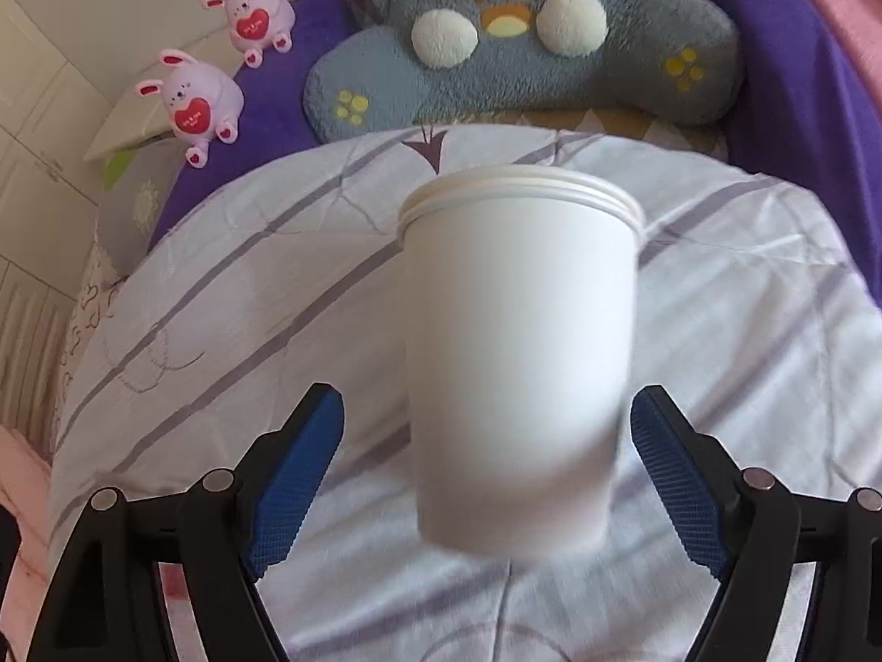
Tell me if the white paper cup would slide into a 10 centimetres opening without touching the sides. Answer yes or no. -> Yes.
Order the striped quilt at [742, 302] and the white paper cup by distance to the camera: which is closest? -> The white paper cup.
What's the range from the camera to the purple blanket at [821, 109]? -> 32.2 centimetres.
Give the 3D distance separating the purple blanket and the white paper cup at [520, 359]. -> 44.1 centimetres.
